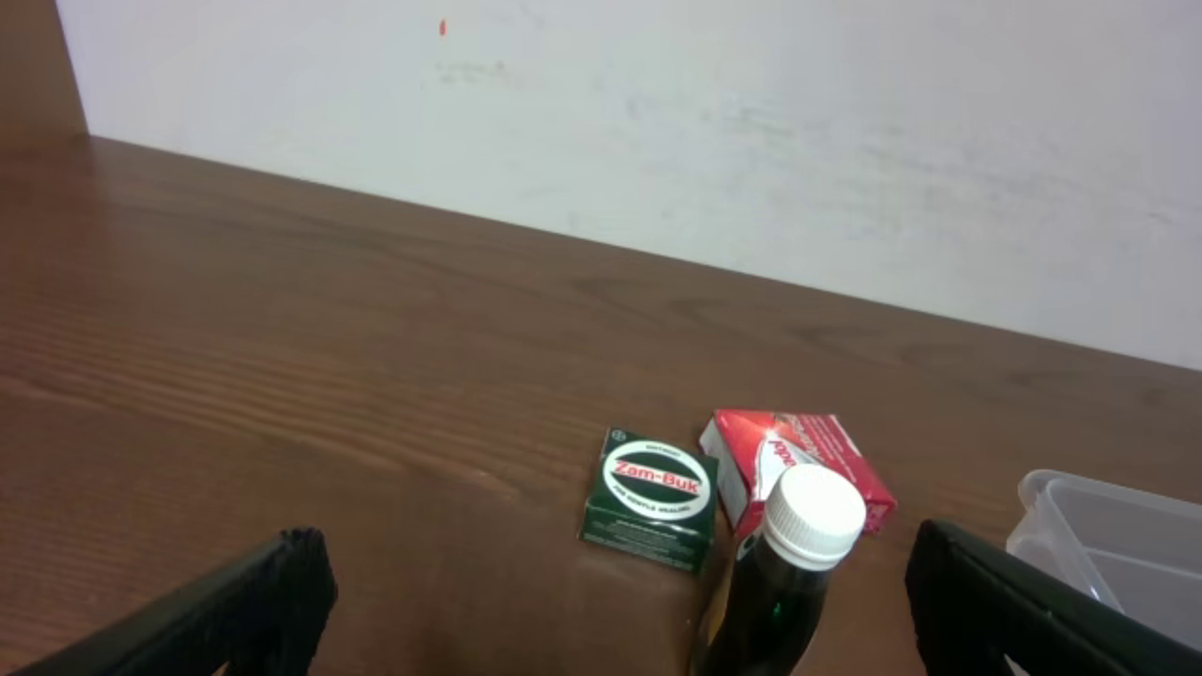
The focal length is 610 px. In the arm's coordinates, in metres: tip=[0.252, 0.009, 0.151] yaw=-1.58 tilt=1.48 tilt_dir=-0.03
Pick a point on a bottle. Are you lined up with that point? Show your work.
Bottle: at (757, 626)
Going straight down, the gripper lands: below the image
Error right in the image ≈ 0.074 m
Error up in the image ≈ 0.061 m
Image right, in the arm's axes = (cos(yaw), sin(yaw)) = (cos(-1.58), sin(-1.58)) = (-0.009, -1.000)
Image up, in the arm's axes = (-sin(yaw), cos(yaw)) = (1.000, -0.009)
Move = error right × image right + error up × image up = 0.074 × (-0.009, -1.000) + 0.061 × (1.000, -0.009) = (0.060, -0.075) m
Goal = tip + move = (0.252, 0.009) + (0.060, -0.075) = (0.312, -0.066) m
Length of the move = √(0.060² + (-0.075)²) = 0.096 m
Lined up (within 0.02 m)? 0.096 ≥ 0.02, so no
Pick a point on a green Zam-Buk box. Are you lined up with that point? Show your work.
Green Zam-Buk box: at (648, 506)
Going straight down, the gripper lands: below the image
Error right in the image ≈ 0.051 m
Error up in the image ≈ 0.143 m
Image right, in the arm's axes = (cos(yaw), sin(yaw)) = (cos(-1.58), sin(-1.58)) = (-0.009, -1.000)
Image up, in the arm's axes = (-sin(yaw), cos(yaw)) = (1.000, -0.009)
Move = error right × image right + error up × image up = 0.051 × (-0.009, -1.000) + 0.143 × (1.000, -0.009) = (0.143, -0.052) m
Goal = tip + move = (0.252, 0.009) + (0.143, -0.052) = (0.395, -0.043) m
Length of the move = √(0.143² + (-0.052)²) = 0.152 m
Lined up (within 0.02 m)? 0.152 ≥ 0.02, so no
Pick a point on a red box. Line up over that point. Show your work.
Red box: at (761, 442)
Going straight down, the gripper lands: below the image
Error right in the image ≈ 0.114 m
Error up in the image ≈ 0.191 m
Image right, in the arm's axes = (cos(yaw), sin(yaw)) = (cos(-1.58), sin(-1.58)) = (-0.009, -1.000)
Image up, in the arm's axes = (-sin(yaw), cos(yaw)) = (1.000, -0.009)
Move = error right × image right + error up × image up = 0.114 × (-0.009, -1.000) + 0.191 × (1.000, -0.009) = (0.190, -0.116) m
Goal = tip + move = (0.252, 0.009) + (0.190, -0.116) = (0.442, -0.107) m
Length of the move = √(0.190² + (-0.116)²) = 0.223 m
Lined up before moving (within 0.02 m)? 0.223 ≥ 0.02, so no
